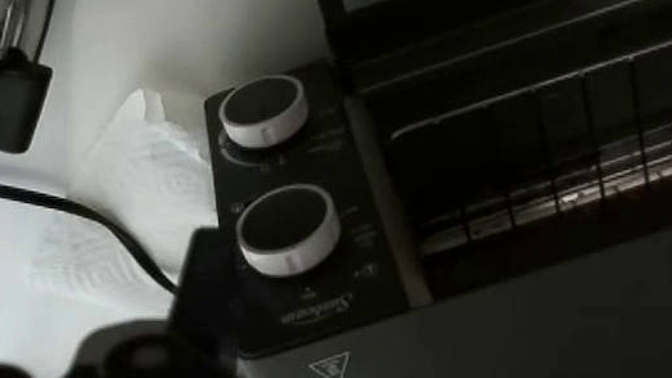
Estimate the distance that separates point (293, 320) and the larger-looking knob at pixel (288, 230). 0.037 meters
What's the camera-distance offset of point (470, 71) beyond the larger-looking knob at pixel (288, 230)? 0.089 meters
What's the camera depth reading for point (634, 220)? 0.362 meters
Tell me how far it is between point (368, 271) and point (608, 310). 0.094 meters
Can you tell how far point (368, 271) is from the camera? 0.375 meters
